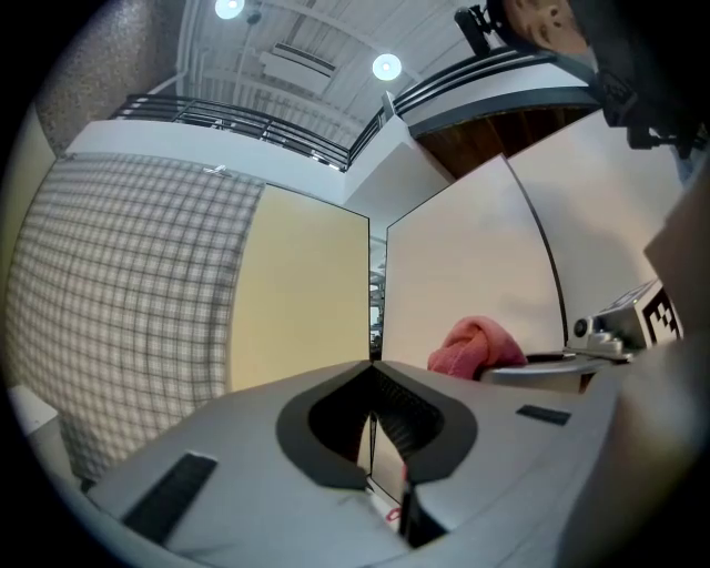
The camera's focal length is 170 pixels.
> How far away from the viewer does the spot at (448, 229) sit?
approx. 29.1 inches
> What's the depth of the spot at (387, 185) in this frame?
approx. 57.3 inches
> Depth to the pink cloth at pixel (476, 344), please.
approx. 3.8 inches
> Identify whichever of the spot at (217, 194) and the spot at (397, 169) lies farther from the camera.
the spot at (397, 169)
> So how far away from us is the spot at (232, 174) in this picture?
approx. 26.6 inches
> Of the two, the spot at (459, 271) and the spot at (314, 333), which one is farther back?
the spot at (314, 333)
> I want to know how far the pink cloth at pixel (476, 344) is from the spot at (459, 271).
approx. 26.2 inches
